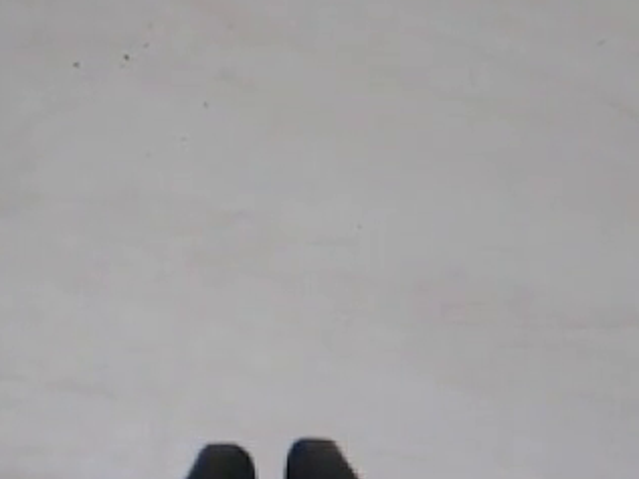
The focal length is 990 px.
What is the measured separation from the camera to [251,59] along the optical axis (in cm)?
32.3

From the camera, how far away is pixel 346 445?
11.07 inches

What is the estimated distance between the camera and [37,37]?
321mm

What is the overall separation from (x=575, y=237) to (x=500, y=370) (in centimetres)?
4.8

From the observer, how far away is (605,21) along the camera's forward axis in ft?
1.098

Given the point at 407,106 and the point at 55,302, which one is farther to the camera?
the point at 407,106

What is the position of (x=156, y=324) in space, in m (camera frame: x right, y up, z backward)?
(-0.048, -0.025, -0.290)

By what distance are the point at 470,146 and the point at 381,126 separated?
0.092ft

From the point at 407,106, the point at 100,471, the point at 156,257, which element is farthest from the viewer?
the point at 407,106

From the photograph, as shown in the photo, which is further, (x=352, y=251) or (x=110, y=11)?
(x=110, y=11)

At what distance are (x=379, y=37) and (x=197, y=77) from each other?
0.060m

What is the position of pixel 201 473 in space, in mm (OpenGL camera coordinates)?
(-12, -25, -104)

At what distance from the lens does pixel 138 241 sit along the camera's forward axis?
0.979 ft

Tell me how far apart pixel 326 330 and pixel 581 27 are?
131mm

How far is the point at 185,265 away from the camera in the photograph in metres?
0.297

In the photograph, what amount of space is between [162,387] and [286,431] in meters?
0.038

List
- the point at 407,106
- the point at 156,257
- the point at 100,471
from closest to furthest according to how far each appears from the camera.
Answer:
the point at 100,471 → the point at 156,257 → the point at 407,106

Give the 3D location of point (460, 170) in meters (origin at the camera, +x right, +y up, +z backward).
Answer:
(0.043, 0.021, -0.313)

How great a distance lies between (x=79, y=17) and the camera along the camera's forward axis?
324mm

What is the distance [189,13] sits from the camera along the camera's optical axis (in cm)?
32.7

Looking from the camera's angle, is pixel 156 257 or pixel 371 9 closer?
pixel 156 257

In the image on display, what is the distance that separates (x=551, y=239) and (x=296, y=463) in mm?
211

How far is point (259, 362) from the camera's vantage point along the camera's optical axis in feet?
0.944
